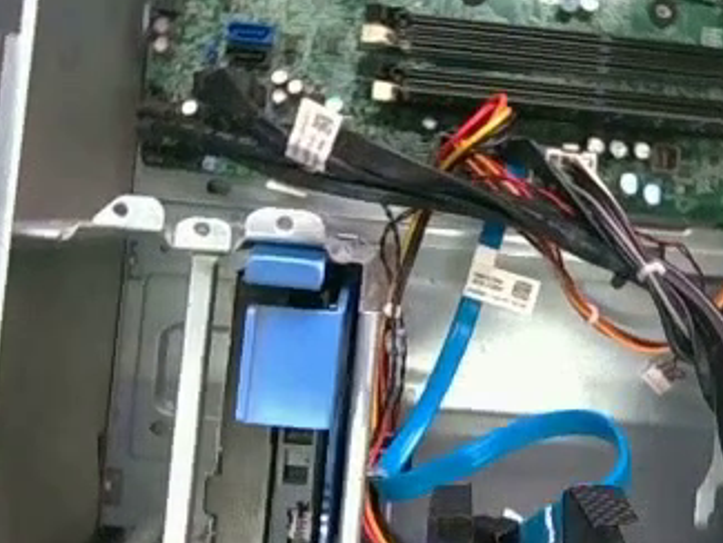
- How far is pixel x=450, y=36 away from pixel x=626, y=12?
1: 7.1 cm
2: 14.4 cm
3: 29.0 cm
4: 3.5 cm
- 1
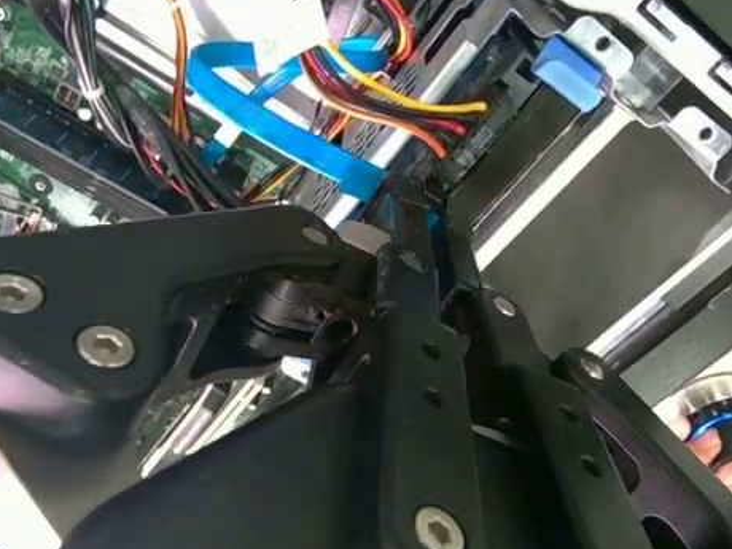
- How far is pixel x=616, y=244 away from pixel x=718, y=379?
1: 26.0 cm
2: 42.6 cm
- 1
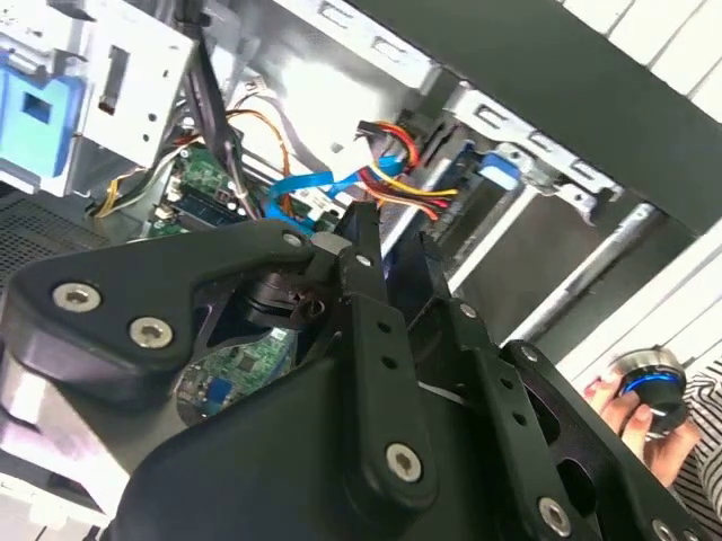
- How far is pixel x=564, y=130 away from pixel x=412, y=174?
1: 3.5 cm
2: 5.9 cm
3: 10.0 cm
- 3
